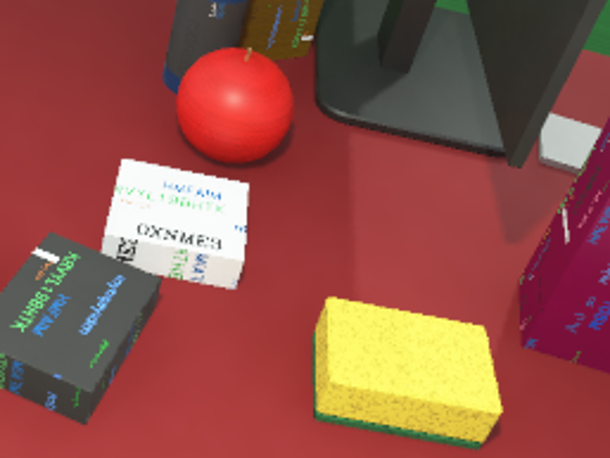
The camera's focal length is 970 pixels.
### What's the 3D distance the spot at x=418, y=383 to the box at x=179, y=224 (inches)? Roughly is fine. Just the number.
7

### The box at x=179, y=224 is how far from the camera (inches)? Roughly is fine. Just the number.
23

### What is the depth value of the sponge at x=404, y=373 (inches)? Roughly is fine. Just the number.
21

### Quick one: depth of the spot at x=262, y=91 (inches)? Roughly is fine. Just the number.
25

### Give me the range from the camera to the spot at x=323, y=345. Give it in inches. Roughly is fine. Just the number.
21

